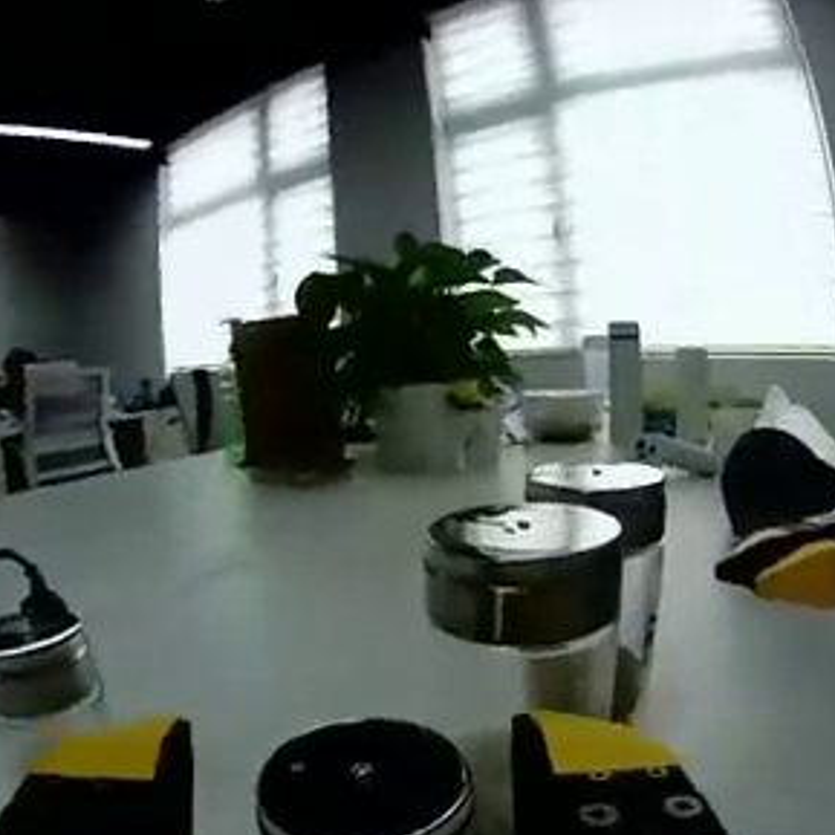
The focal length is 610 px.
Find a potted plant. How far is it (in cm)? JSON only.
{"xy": [417, 322], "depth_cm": 90.1}
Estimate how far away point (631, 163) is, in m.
2.10
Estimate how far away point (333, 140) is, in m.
3.01
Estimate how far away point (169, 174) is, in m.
4.08
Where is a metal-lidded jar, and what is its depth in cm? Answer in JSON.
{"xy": [359, 798], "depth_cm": 10.1}
